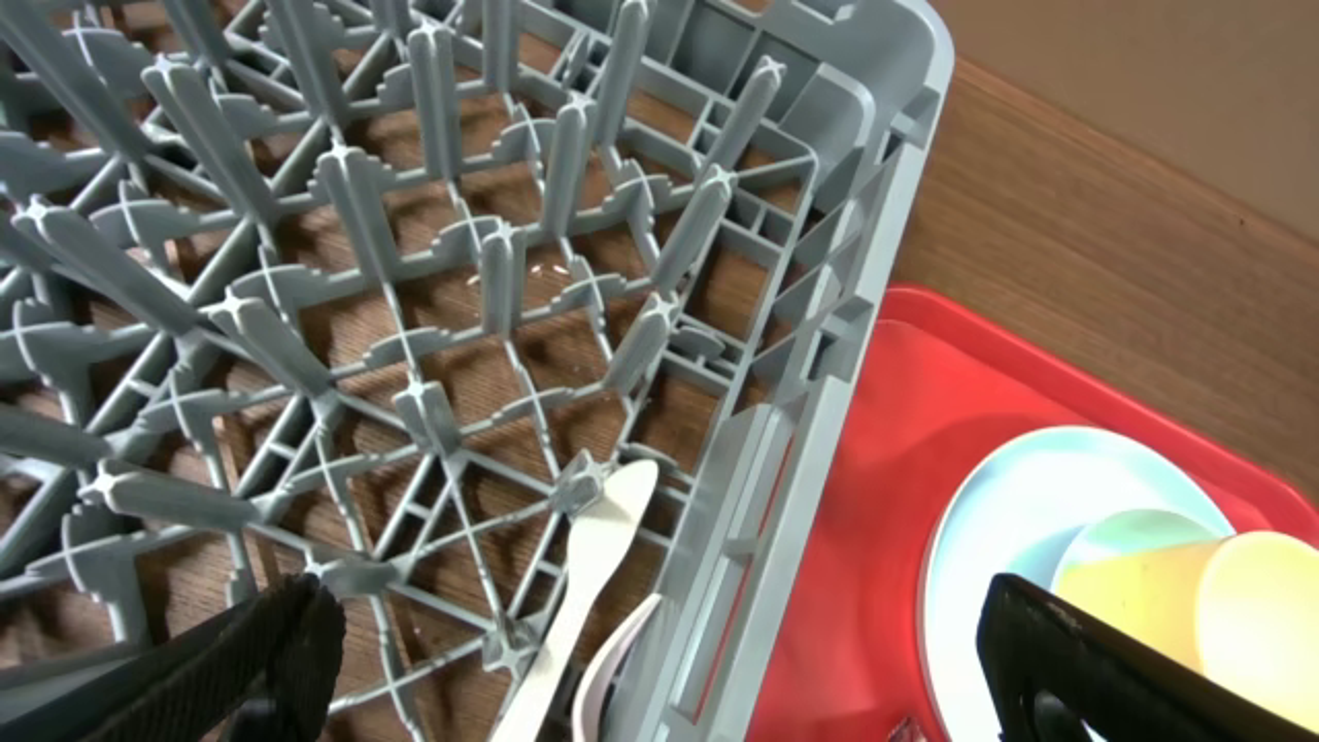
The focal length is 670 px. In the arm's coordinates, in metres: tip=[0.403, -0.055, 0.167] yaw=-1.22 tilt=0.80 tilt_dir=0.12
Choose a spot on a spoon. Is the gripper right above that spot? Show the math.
Spoon: at (606, 524)
Where the gripper would land: (558, 597)
Offset right in the image ~ 0.016 m
Offset up in the image ~ 0.025 m
Image right, in the arm's axes = (cos(yaw), sin(yaw)) = (cos(-1.22), sin(-1.22)) = (0.344, -0.939)
Image up, in the arm's axes = (-sin(yaw), cos(yaw)) = (0.939, 0.344)
Move = offset right * image right + offset up * image up = 0.016 * (0.344, -0.939) + 0.025 * (0.939, 0.344) = (0.029, -0.006) m
New position = tip + move = (0.403, -0.055) + (0.029, -0.006) = (0.432, -0.061) m
Length of the move = sqrt(0.029**2 + (-0.006)**2) = 0.030 m
Lined up (within 0.02 m)? 0.030 >= 0.02, so no
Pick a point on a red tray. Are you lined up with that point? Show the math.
Red tray: at (963, 388)
Where the gripper would land: (558, 597)
Offset right in the image ~ 0.197 m
Offset up in the image ~ 0.100 m
Image right, in the arm's axes = (cos(yaw), sin(yaw)) = (cos(-1.22), sin(-1.22)) = (0.344, -0.939)
Image up, in the arm's axes = (-sin(yaw), cos(yaw)) = (0.939, 0.344)
Move = offset right * image right + offset up * image up = 0.197 * (0.344, -0.939) + 0.100 * (0.939, 0.344) = (0.162, -0.151) m
New position = tip + move = (0.403, -0.055) + (0.162, -0.151) = (0.565, -0.206) m
Length of the move = sqrt(0.162**2 + (-0.151)**2) = 0.221 m
Lined up (within 0.02 m)? 0.221 >= 0.02, so no
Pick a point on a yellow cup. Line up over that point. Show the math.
Yellow cup: at (1216, 598)
Where the gripper would land: (558, 597)
Offset right in the image ~ 0.213 m
Offset up in the image ~ 0.002 m
Image right, in the arm's axes = (cos(yaw), sin(yaw)) = (cos(-1.22), sin(-1.22)) = (0.344, -0.939)
Image up, in the arm's axes = (-sin(yaw), cos(yaw)) = (0.939, 0.344)
Move = offset right * image right + offset up * image up = 0.213 * (0.344, -0.939) + 0.002 * (0.939, 0.344) = (0.075, -0.199) m
New position = tip + move = (0.403, -0.055) + (0.075, -0.199) = (0.478, -0.254) m
Length of the move = sqrt(0.075**2 + (-0.199)**2) = 0.213 m
Lined up before the move (within 0.02 m)? 0.213 >= 0.02, so no
